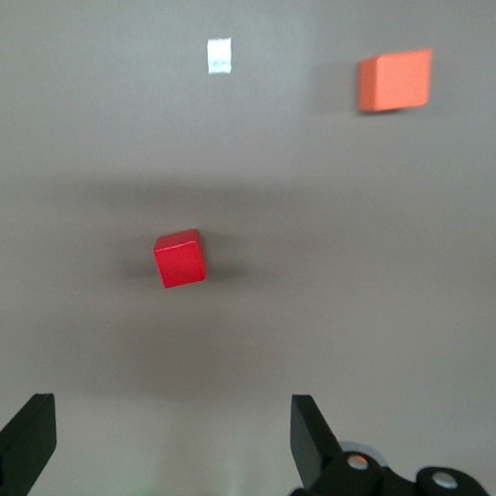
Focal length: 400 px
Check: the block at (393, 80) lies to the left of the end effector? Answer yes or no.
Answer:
No.
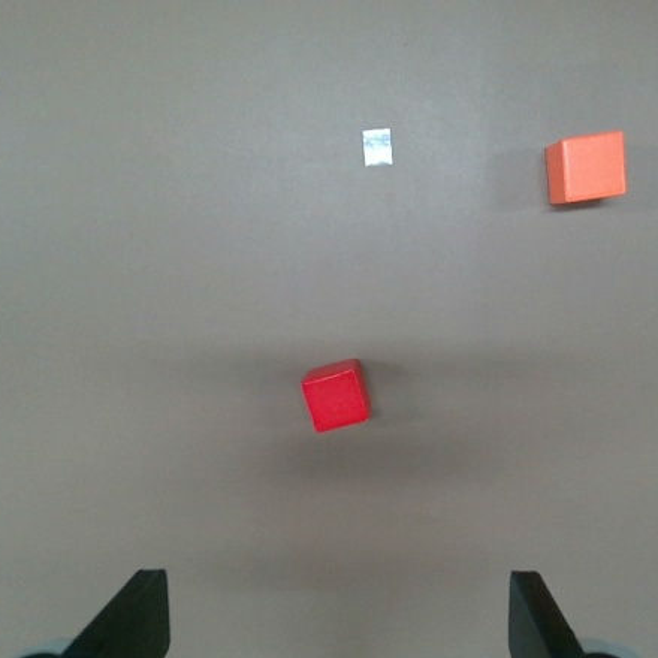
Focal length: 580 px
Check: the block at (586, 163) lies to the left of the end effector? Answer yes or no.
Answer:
No.
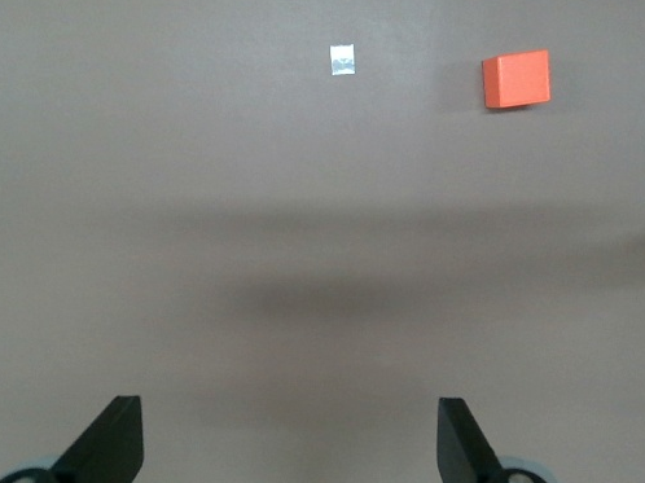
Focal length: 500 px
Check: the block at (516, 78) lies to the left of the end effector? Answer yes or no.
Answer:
No.
